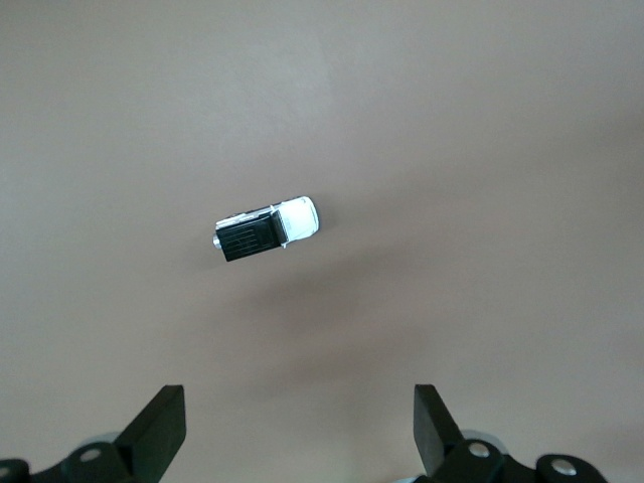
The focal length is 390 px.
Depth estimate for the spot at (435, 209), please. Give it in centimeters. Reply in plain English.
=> The camera is separated from the spot at (435, 209) by 51.7 centimeters.
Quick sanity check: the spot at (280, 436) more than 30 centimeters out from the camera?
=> Yes.
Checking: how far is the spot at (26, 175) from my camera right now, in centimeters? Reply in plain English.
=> The z-distance from the camera to the spot at (26, 175) is 48.1 centimeters.
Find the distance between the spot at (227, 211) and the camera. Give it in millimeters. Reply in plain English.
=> Looking through the camera, the spot at (227, 211) is about 507 millimeters away.
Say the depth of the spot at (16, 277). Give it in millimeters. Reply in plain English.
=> The camera sees the spot at (16, 277) at a depth of 514 millimeters.
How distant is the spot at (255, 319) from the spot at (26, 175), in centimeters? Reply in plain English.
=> The segment joining the spot at (26, 175) and the spot at (255, 319) has a length of 34.0 centimeters.
